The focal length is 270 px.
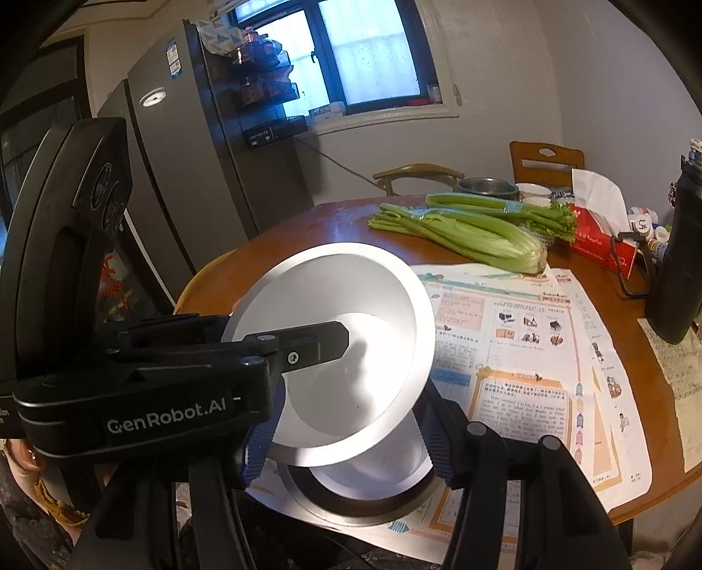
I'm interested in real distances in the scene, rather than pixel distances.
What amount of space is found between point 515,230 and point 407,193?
1.162m

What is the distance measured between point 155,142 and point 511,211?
1368mm

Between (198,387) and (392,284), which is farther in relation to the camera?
(392,284)

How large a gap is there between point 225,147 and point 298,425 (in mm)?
1098

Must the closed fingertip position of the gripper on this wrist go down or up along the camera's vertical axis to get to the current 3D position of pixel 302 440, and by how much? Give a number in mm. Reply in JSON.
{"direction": "down", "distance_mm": 25}

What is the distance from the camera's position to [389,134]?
1.210m

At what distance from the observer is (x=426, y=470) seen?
15.8 centimetres

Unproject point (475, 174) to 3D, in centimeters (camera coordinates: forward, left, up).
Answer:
(120.8, -68.6, 70.9)

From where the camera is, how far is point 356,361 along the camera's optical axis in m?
0.149

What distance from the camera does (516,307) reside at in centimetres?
31.7

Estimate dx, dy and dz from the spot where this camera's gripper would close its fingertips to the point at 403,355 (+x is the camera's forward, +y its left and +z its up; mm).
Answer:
(10, -28, 10)

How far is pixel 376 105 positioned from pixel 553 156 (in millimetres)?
968

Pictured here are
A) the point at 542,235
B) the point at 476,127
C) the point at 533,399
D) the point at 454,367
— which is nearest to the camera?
the point at 533,399

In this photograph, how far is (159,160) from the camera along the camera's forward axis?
87.4 centimetres

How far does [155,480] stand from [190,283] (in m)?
0.753

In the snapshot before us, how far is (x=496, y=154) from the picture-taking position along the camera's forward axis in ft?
3.604

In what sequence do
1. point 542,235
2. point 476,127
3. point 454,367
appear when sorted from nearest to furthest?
1. point 454,367
2. point 542,235
3. point 476,127

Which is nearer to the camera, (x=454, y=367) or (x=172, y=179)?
(x=454, y=367)

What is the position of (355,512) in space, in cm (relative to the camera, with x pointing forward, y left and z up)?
(14.7, -0.5, -14.4)

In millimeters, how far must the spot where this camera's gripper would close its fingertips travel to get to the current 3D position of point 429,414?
49

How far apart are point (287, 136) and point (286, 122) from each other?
0.223 feet

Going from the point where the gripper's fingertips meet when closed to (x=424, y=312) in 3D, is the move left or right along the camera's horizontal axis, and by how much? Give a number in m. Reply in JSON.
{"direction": "right", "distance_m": 0.030}

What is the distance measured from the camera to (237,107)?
2.782ft

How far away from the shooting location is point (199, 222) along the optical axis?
41.57 inches

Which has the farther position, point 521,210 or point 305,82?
point 305,82

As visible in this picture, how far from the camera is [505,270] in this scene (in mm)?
378

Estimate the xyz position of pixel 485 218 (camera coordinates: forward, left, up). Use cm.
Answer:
(40.0, -23.4, 15.0)
